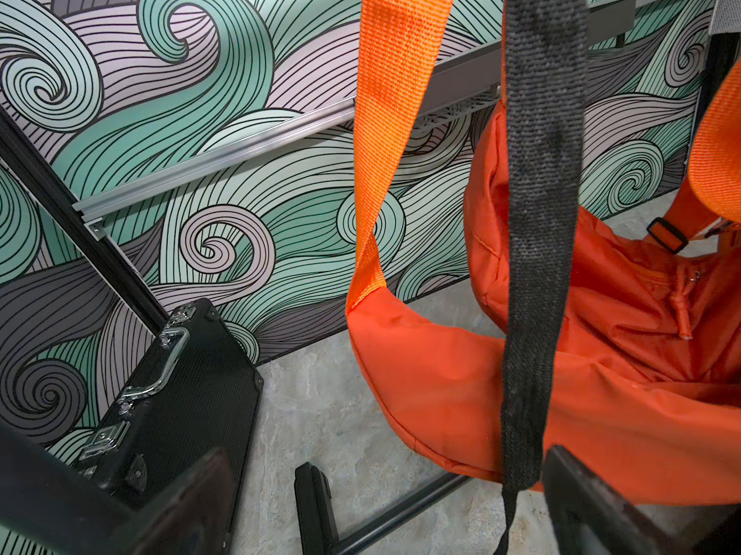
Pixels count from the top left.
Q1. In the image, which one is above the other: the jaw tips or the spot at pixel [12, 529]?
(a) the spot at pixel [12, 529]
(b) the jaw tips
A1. b

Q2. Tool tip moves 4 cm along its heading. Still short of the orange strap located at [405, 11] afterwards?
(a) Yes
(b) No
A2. a

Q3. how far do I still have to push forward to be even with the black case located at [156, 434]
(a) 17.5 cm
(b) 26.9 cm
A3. a

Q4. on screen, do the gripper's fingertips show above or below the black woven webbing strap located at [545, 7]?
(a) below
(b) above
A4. a

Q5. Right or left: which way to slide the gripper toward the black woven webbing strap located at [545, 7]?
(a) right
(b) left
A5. a

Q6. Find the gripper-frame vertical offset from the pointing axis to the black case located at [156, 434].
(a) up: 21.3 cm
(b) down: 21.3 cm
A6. b

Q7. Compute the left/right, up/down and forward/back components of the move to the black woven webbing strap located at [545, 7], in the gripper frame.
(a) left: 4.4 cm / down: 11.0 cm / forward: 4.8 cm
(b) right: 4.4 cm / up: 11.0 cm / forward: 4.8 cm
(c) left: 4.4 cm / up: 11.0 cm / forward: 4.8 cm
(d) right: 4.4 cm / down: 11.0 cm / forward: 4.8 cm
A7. b

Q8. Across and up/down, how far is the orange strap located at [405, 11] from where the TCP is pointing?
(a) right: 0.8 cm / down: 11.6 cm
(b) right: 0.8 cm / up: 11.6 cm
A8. b

